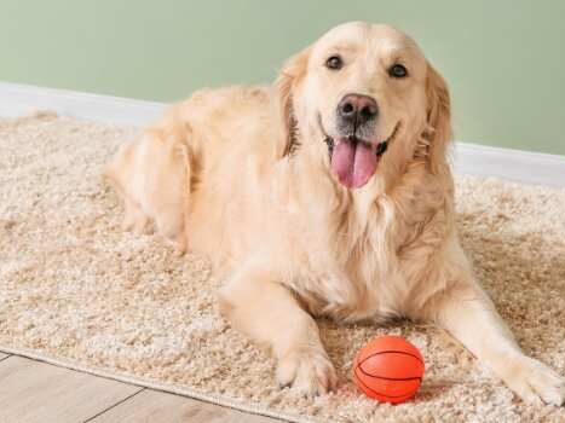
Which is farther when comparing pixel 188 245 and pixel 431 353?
pixel 188 245

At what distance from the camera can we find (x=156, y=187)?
3.24 m

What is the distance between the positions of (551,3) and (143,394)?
2.46 m

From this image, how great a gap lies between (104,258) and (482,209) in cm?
149

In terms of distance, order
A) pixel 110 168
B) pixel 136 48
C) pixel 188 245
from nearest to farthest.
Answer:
pixel 188 245
pixel 110 168
pixel 136 48

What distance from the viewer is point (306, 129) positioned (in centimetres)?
241

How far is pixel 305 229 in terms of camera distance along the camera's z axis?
2429 millimetres

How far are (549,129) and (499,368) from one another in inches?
76.1

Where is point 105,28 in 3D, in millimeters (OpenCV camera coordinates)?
(-967, -1004, 4888)

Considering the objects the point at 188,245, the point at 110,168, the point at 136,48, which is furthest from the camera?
the point at 136,48

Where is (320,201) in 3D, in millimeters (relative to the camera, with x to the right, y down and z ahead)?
(100, -27, 2387)

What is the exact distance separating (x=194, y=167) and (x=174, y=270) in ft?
1.59

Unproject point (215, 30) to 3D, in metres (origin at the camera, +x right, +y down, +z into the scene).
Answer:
(-0.34, -0.91, 4.51)

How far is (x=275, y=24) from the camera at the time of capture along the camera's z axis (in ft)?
14.1

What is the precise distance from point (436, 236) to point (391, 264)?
150 millimetres

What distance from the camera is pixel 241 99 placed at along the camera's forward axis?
329cm

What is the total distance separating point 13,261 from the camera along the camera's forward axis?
2874 mm

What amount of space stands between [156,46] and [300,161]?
2517mm

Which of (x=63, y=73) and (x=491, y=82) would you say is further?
(x=63, y=73)

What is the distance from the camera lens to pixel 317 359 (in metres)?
2.09

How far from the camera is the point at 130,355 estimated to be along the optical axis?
2202mm

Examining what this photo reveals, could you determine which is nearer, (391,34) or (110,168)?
(391,34)

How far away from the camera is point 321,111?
232 cm
